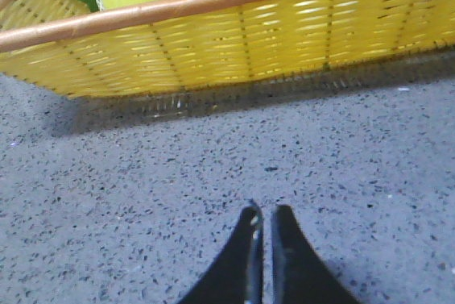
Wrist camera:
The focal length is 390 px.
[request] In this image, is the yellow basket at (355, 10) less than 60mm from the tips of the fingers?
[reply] no
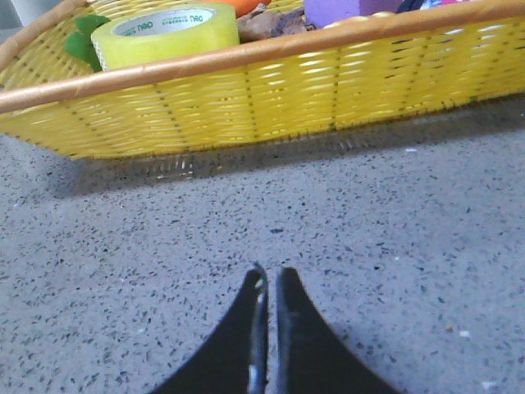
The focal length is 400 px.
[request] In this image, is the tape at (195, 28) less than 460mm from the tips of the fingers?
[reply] yes
